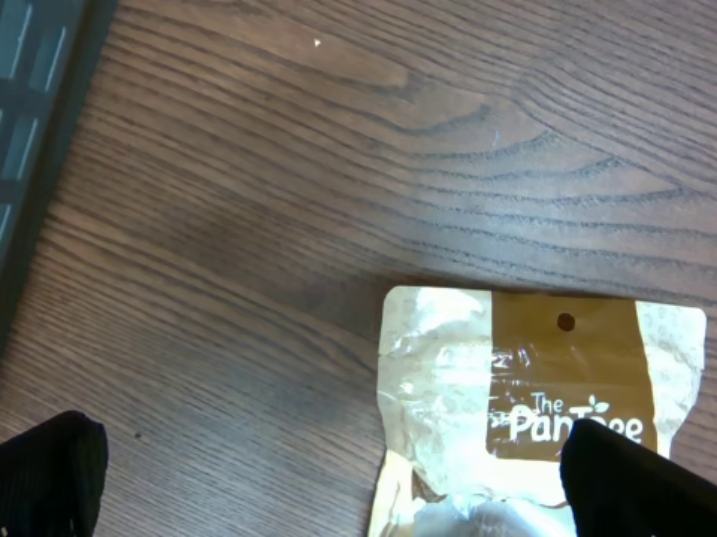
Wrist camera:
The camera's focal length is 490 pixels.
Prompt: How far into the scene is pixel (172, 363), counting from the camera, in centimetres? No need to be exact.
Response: Approximately 24 cm.

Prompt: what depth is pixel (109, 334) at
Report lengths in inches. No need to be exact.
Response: Approximately 9 in.

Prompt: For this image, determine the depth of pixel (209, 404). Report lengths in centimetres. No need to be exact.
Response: Approximately 24 cm.

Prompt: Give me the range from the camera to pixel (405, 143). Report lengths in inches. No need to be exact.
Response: Approximately 9 in.

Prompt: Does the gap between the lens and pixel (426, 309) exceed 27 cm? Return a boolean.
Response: False

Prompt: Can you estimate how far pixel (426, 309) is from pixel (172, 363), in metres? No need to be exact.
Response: Approximately 0.13 m.

